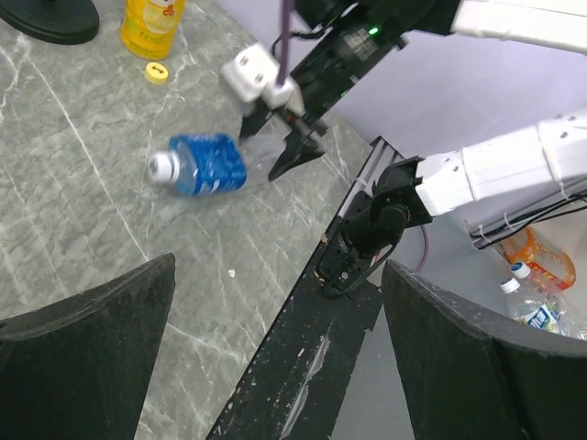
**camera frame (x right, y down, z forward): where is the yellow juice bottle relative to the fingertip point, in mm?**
(-173, -275, 304)

